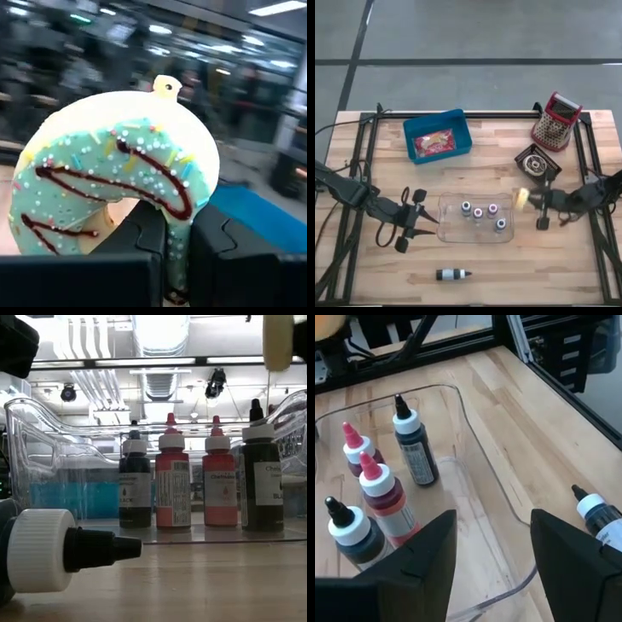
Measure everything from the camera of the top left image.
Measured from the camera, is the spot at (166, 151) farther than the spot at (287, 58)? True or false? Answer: false
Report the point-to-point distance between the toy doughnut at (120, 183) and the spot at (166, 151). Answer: about 0.017 m
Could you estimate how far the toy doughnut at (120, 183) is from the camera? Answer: about 0.082 m
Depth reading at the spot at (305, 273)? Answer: about 0.034 m
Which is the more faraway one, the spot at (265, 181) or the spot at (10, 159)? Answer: the spot at (265, 181)
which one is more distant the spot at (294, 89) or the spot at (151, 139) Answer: the spot at (294, 89)
